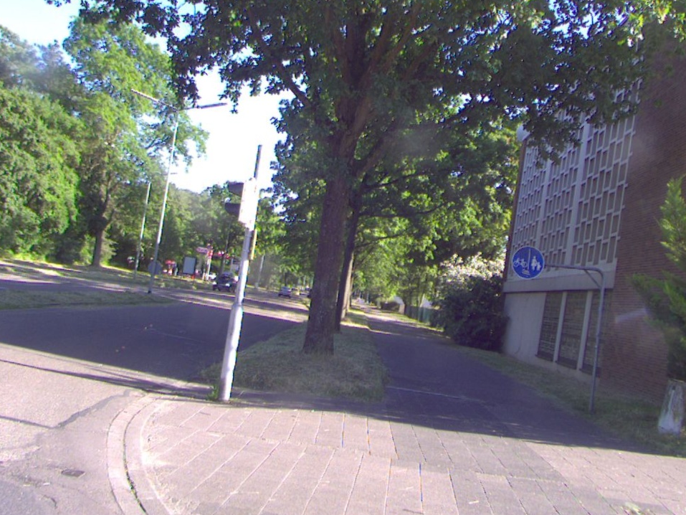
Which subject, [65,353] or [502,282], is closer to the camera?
[65,353]

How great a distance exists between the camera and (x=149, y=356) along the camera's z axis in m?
13.3

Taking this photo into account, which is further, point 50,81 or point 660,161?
point 50,81

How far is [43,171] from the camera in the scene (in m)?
53.4

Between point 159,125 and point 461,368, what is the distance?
59.3m

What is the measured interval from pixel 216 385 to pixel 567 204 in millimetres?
17460

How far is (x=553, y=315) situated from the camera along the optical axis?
81.2ft

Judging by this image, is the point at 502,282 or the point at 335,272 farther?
the point at 502,282

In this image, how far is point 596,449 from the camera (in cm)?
945

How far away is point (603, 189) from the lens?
21513 mm

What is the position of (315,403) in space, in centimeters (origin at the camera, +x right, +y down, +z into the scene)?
(-40, 206, 1028)

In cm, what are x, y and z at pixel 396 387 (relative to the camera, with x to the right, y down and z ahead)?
(100, 237, 1330)

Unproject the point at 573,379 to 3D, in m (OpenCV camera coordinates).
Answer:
(6.79, 3.47, 20.70)

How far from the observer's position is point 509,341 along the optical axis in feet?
101

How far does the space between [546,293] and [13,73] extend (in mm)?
60368

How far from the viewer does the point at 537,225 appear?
2893 centimetres

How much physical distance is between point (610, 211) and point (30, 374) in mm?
16383

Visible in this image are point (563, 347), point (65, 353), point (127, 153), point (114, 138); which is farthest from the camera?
point (127, 153)

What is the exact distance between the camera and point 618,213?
19.7 meters

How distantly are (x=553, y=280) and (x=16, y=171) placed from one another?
132 feet

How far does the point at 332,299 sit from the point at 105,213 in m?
57.0

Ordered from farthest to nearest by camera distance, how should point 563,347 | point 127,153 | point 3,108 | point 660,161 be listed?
point 127,153
point 3,108
point 563,347
point 660,161

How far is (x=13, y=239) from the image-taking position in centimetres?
5107
